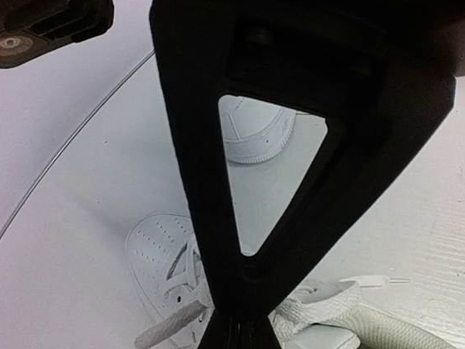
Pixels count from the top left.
Q1. How far off is the shoe @ (x=258, y=127) from the hand's fingertips?
[A] 7.2 inches [B] 4.1 inches [C] 12.6 inches
A1. [A] 7.2 inches

